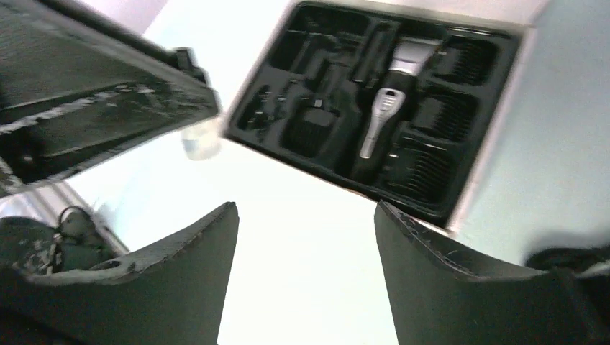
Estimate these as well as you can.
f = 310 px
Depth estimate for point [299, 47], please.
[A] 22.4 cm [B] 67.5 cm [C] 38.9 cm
C
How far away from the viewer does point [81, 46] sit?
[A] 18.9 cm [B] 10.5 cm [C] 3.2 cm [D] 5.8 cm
B
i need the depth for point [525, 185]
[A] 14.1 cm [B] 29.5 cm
B
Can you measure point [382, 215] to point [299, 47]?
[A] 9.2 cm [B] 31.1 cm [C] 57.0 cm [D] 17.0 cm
B
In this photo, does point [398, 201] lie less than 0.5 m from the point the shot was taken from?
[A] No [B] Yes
B
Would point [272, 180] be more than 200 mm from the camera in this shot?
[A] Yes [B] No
A
